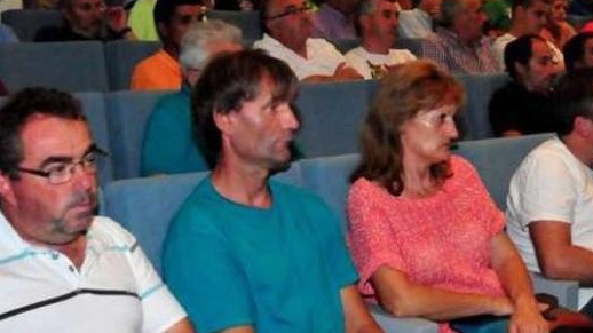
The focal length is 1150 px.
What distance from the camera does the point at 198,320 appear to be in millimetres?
2045

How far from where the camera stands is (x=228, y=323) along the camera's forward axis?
2.02 meters

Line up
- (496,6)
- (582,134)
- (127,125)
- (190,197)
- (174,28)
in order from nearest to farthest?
(190,197) < (582,134) < (127,125) < (174,28) < (496,6)

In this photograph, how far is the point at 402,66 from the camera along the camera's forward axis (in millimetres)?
2539

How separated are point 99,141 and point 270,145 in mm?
1404

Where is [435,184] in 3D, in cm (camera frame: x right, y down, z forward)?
(31, 4, 256)

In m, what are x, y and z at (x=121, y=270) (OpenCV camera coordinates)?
(-0.29, 0.17, 1.93)

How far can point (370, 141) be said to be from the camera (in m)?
2.53

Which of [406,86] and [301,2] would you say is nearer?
[406,86]

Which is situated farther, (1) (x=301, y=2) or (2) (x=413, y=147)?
(1) (x=301, y=2)

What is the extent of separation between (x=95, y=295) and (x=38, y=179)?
0.68 ft

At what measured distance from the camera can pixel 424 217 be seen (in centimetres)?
248

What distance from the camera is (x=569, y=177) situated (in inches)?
110

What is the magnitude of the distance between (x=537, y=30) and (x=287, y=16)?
5.28 feet

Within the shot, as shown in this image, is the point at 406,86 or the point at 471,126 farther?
the point at 471,126

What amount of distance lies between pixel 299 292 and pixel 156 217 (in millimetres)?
348

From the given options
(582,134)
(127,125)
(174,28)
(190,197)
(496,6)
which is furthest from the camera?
(496,6)

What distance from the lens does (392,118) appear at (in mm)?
2512

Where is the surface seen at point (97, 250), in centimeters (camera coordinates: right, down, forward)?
(-33, 14, 193)

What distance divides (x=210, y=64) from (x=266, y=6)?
243cm

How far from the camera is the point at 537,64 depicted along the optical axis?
13.7ft

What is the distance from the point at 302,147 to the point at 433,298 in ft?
4.42

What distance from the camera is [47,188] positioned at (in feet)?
5.91
